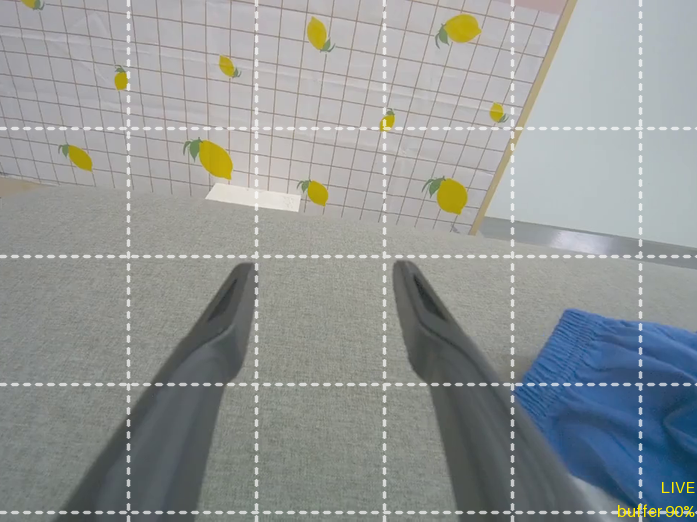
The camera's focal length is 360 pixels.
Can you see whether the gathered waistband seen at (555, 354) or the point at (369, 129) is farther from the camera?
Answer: point at (369, 129)
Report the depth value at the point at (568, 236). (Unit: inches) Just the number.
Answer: 47.3
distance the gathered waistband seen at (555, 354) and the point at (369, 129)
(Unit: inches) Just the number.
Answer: 26.2
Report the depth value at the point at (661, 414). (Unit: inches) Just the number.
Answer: 7.4
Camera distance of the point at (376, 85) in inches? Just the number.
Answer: 29.0
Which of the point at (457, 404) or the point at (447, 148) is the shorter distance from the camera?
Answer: point at (457, 404)
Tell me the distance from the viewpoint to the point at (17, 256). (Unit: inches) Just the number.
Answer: 9.3
